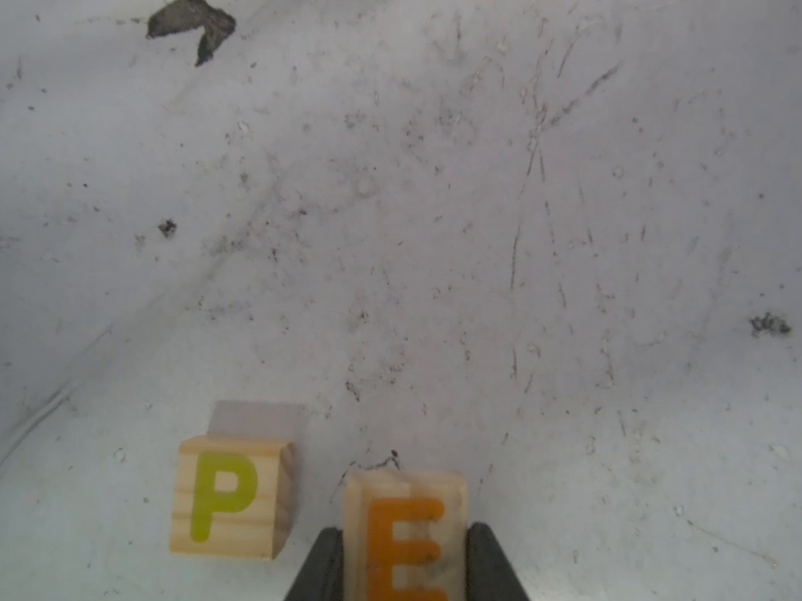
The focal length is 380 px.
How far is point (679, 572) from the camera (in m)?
0.12
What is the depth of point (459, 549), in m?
0.09
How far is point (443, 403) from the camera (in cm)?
12.3
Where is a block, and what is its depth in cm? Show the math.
Location: (406, 511)
Edge pixels: (344, 548), (464, 549)
Span in pixels = √((464 - 344)² + (549 - 548)²) = 120 px
Real span ≈ 2.7 cm
Depth = focal length × real span / span in pixels = 380 × 2.7 / 120 = 8.6 cm
